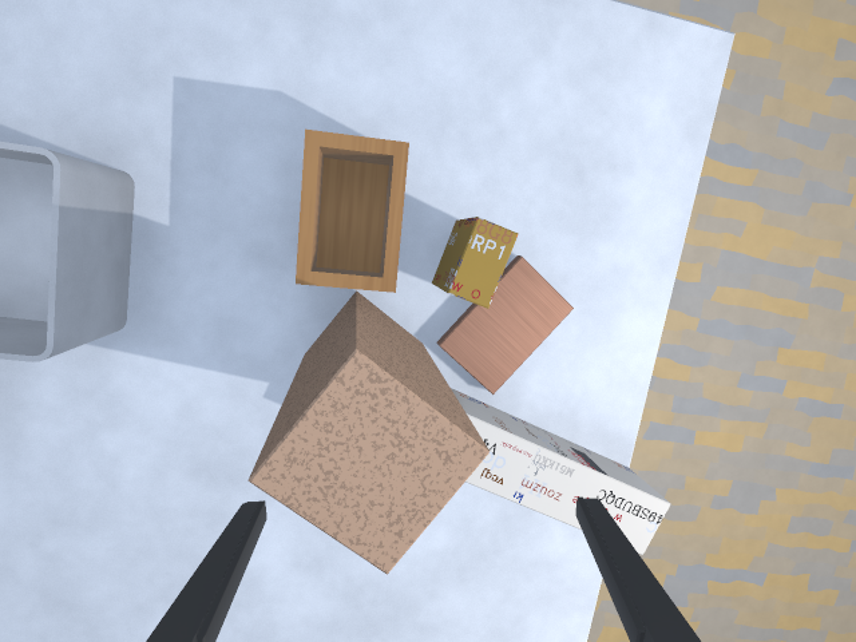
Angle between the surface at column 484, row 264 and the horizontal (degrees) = 0
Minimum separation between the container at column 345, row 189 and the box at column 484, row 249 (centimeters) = 2.8
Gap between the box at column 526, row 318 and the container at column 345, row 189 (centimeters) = 5.1
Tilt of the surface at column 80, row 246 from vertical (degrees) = 0
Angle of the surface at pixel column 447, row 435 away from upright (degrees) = 90
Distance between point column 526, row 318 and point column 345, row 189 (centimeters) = 14.9
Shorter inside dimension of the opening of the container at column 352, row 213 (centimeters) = 4.2
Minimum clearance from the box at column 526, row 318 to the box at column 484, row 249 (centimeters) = 0.7
